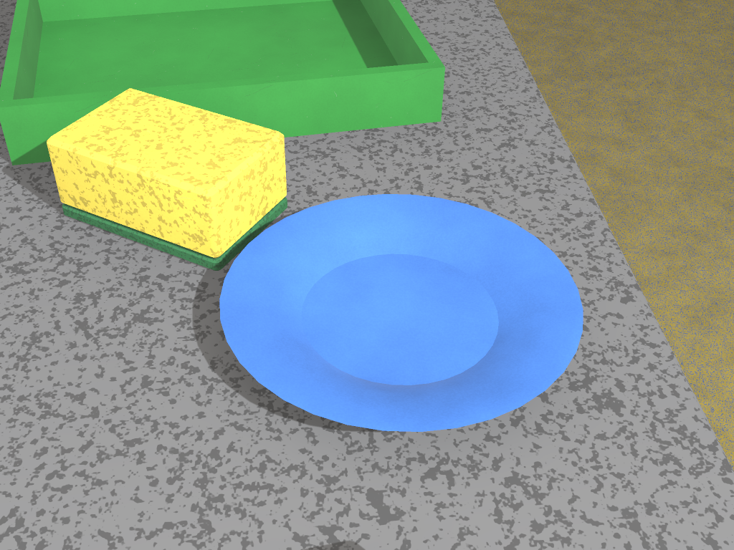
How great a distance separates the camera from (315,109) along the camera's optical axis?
45.8 centimetres

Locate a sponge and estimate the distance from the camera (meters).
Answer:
(171, 176), 0.358 meters

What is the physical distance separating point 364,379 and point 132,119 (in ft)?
0.54

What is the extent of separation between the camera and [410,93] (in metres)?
0.46

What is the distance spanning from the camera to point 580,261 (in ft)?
1.26

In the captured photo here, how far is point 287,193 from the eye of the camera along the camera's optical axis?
16.65 inches

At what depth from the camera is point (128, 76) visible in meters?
0.51

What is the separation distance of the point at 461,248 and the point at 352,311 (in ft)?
0.19

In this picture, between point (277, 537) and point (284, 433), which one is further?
point (284, 433)

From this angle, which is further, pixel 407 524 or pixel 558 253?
pixel 558 253

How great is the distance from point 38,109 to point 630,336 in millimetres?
292

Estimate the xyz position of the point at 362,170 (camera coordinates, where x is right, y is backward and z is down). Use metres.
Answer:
(-0.002, -0.439, -0.052)

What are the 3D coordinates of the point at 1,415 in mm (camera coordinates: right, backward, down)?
(-129, -311, 50)

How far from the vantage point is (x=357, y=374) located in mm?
324

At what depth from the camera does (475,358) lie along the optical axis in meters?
0.33

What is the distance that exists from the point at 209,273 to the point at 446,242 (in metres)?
0.10

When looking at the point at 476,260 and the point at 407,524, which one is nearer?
the point at 407,524

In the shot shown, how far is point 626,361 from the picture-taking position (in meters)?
0.34
